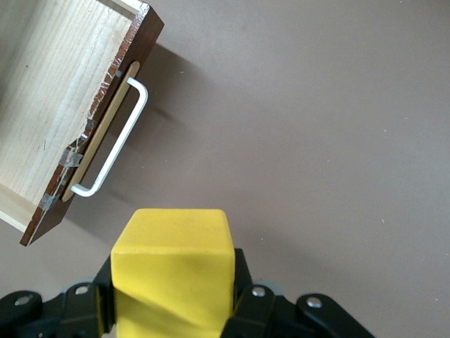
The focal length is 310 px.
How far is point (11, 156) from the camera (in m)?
0.436
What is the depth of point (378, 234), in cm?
48.9
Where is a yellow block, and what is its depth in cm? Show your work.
Pixel: (172, 255)
Edges: (112, 275), (234, 275)
Apparent size = 234 − 112 = 122 px
Actual size ≈ 4.8 cm
Depth = focal length × actual size ÷ apparent size = 310 × 4.8 ÷ 122 = 12.2 cm
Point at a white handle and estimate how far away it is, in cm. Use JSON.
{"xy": [78, 188], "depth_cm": 40.2}
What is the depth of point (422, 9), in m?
0.438
